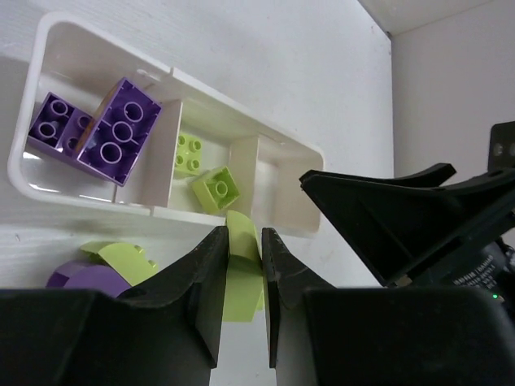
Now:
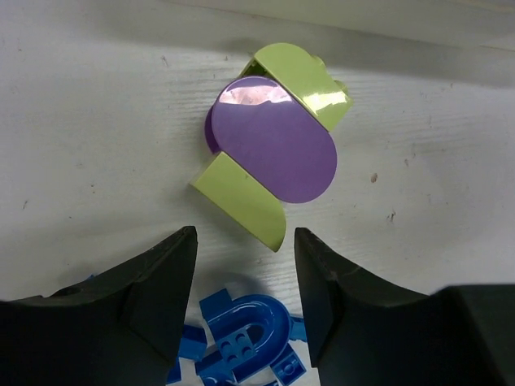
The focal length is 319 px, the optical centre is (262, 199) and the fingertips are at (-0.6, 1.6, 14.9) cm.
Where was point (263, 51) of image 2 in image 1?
[105, 250]
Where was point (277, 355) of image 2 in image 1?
out of view
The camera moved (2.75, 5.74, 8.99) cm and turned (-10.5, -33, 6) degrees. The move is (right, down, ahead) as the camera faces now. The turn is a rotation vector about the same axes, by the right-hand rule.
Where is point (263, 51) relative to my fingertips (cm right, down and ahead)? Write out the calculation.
Same point in image 1: (105, 250)
Lens distortion: small
Without the rotation = (105, 250) rotated by (10.5, 33, -6) degrees = (303, 193)
Parallax in y = 193 - 51 = 142 px
Pixels from centre = 193 - 199 = -6 px
Depth = (focal length * move down - pixels from centre * move ahead) / parallax = (319 * 5.74 - (-6) * 8.99) / 142 = (1831.06 - (-53.94)) / 142 = 1885 / 142 = 13.3 cm
Right of the camera = (x - centre x) * depth / focal length = (263 - 262) * 13.3 / 319 = 0.0 cm
Down from the camera = (y - centre y) * depth / focal length = (51 - 199) * 13.3 / 319 = -6.2 cm
From the fingertips = (right, down, depth) - fingertips = (0.0, -6.2, 13.3) - (-0.6, 1.6, 14.9) = (0.6, -7.8, -1.6) cm
Between the fingers? no
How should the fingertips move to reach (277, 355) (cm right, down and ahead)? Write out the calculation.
Same point in image 1: out of view, so can't triangulate
Depth by eye: about 17.0 cm
Right of the camera = (x - centre x) * depth / focal length = (277 - 262) * 17.0 / 319 = 0.8 cm
Down from the camera = (y - centre y) * depth / focal length = (355 - 199) * 17.0 / 319 = 8.3 cm
From the fingertips = (right, down, depth) - fingertips = (0.8, 8.3, 17.0) - (-0.6, 1.6, 14.9) = (1.4, 6.7, 2.1) cm
Between the fingers? no
